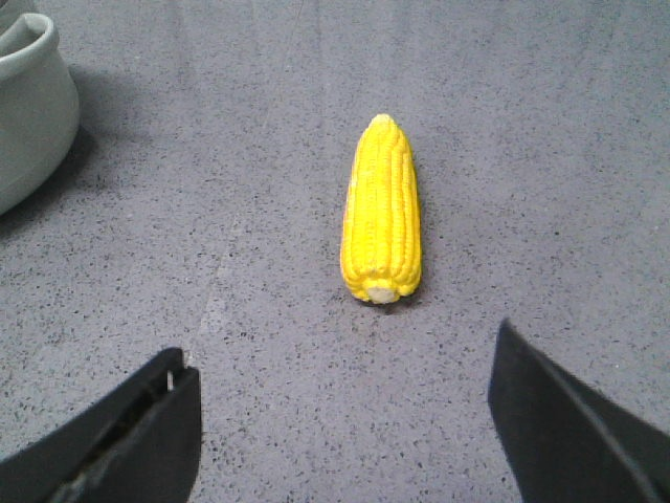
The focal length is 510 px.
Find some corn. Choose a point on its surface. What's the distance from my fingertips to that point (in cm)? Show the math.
Where the fingertips would meet: at (345, 380), depth ≈ 11.7 cm
Corn: at (380, 252), depth ≈ 30.8 cm
Forward = object depth - fingertip depth = 30.8 - 11.7 = 19.1 cm
Right of the fingertips ≈ 2.6 cm
Down from the fingertips ≈ -2.4 cm
Total distance = √(forward² + right² + down²) = √(19.1² + 2.6² + (-2.4)²) = 19.4 cm
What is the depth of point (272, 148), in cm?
44.7
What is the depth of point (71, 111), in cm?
40.7
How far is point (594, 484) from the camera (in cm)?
7.3
